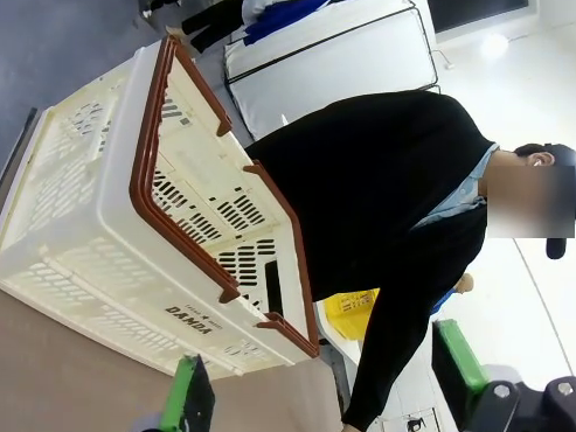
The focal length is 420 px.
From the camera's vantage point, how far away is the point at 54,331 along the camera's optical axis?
0.38 m

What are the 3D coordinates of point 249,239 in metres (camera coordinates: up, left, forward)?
(-0.040, 0.066, 0.711)

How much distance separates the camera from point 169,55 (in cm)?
41.9

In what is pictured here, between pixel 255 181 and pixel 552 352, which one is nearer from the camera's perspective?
pixel 255 181

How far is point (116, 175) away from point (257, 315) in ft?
0.67

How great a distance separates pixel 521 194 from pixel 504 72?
4.11 metres

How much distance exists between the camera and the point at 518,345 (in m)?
3.10

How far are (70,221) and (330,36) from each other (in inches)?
130.66

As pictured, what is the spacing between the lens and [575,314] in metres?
2.91

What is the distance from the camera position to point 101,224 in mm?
295

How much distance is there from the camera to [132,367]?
48.7cm

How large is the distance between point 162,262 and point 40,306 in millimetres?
159

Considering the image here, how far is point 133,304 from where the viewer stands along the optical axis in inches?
15.15

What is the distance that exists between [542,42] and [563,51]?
11.36 inches

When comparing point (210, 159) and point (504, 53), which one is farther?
point (504, 53)

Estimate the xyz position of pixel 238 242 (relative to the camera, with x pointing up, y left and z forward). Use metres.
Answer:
(-0.045, 0.084, 0.718)

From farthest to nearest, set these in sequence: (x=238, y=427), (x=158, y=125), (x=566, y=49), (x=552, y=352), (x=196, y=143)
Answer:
1. (x=566, y=49)
2. (x=552, y=352)
3. (x=238, y=427)
4. (x=196, y=143)
5. (x=158, y=125)

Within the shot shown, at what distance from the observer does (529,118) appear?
3718 mm

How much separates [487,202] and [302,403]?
658mm

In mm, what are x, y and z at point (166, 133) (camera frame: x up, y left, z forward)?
(109, 160, 532)

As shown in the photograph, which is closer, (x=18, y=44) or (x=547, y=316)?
(x=18, y=44)

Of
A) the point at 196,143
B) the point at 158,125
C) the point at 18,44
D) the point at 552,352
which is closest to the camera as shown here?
the point at 158,125

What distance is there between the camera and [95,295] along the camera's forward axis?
0.36m
